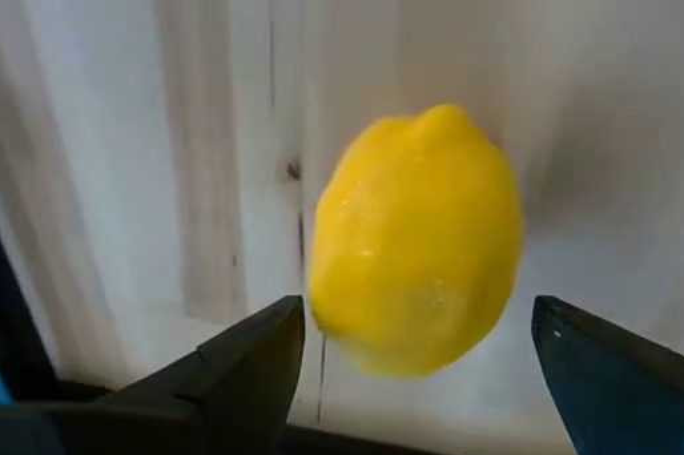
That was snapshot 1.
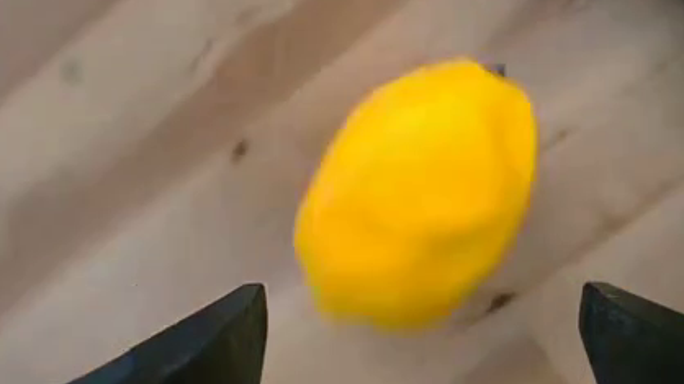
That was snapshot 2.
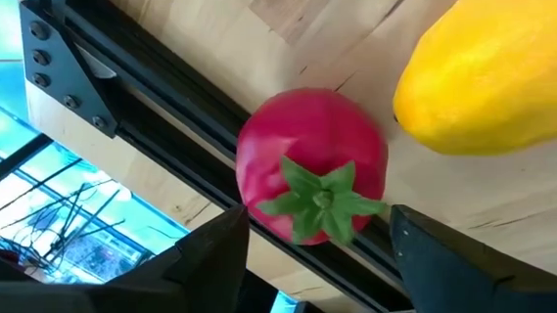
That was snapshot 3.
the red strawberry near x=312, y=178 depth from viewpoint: 11.2 centimetres
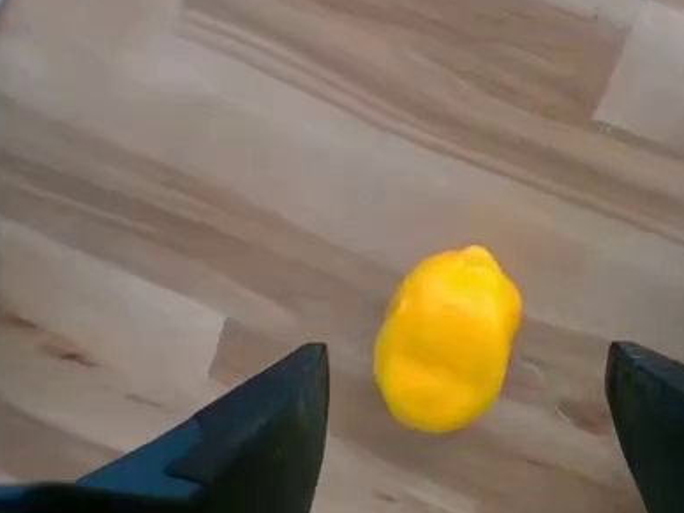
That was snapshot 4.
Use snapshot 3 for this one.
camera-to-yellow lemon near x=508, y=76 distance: 8.0 centimetres
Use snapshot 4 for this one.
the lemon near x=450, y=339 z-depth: 18.8 centimetres
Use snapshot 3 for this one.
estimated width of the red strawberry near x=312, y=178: 5.9 centimetres
